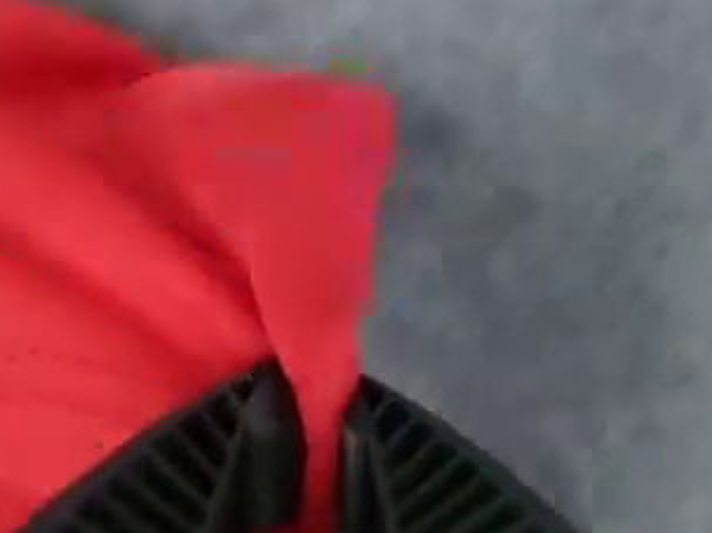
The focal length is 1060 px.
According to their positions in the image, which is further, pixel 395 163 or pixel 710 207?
pixel 710 207

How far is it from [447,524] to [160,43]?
0.583 feet

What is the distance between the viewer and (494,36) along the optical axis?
0.947 feet

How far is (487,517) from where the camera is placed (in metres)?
0.104

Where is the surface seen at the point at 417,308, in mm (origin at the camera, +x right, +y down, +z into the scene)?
(16, 11, 285)

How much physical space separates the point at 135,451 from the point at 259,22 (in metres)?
0.170

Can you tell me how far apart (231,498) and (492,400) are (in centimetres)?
19.0

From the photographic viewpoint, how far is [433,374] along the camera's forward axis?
0.288 m

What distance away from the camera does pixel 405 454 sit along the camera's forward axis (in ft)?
0.396

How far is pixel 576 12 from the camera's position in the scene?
298mm

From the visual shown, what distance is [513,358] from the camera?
29.8cm

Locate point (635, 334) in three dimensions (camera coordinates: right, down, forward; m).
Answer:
(0.083, 0.020, 0.313)

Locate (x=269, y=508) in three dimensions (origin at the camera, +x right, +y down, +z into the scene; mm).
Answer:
(-10, 28, 125)

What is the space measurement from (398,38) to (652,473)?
15.1 centimetres

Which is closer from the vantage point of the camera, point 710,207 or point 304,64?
point 304,64

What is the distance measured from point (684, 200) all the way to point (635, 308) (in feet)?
0.121

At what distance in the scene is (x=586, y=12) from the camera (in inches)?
11.79

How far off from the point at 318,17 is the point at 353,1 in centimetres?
1.1

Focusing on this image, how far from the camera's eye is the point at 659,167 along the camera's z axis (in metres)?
0.313

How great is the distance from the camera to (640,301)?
0.313 metres
